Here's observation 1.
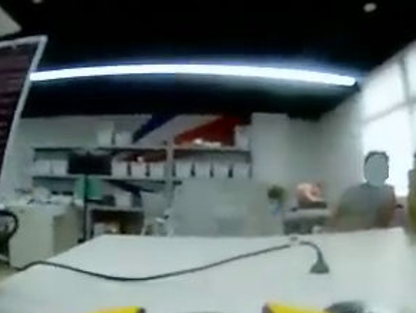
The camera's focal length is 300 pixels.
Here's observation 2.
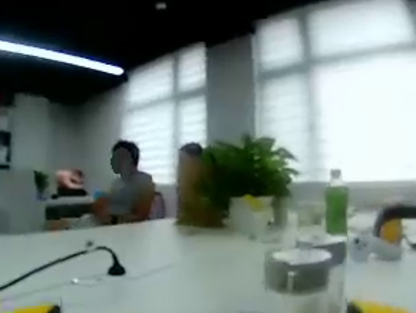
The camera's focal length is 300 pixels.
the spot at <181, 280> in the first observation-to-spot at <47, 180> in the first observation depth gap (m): 4.595
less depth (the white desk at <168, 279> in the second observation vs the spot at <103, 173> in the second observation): white desk at <168, 279> in the second observation
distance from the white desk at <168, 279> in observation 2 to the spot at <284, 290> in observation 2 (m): 0.377
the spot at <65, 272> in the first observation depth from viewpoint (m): 0.467
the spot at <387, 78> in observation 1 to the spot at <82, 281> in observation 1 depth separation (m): 3.011
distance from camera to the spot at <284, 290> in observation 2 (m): 0.205
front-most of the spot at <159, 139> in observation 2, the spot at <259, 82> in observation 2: spot at <259, 82> in observation 2
